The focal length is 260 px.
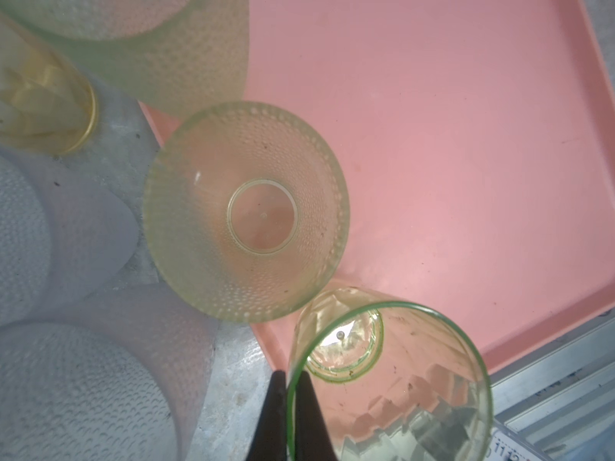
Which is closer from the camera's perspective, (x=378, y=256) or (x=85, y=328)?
(x=85, y=328)

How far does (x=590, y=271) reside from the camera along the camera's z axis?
7.61 inches

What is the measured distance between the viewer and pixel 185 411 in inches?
3.31

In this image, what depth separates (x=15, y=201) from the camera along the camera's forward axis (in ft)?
0.290

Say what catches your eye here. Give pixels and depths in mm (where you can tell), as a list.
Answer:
- faceted green glass [391, 383]
- tray [451, 160]: 180 mm
- dotted yellow-green glass [247, 211]

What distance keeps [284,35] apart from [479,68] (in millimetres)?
130

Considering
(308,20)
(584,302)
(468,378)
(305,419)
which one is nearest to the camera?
(305,419)

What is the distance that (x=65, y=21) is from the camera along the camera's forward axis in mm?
65

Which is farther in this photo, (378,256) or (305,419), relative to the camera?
(378,256)

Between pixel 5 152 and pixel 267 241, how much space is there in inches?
4.74

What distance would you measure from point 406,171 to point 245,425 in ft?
0.654

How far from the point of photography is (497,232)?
0.186 m

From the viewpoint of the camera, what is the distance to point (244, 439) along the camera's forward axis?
17.9 centimetres

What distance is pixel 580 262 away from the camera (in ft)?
0.631

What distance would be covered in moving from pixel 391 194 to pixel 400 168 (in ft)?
0.055

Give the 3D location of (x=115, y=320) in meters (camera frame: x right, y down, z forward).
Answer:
(-0.063, 0.027, 0.081)

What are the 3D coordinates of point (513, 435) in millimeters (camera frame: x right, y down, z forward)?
(141, 131, 182)

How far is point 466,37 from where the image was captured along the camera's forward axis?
6.98 inches
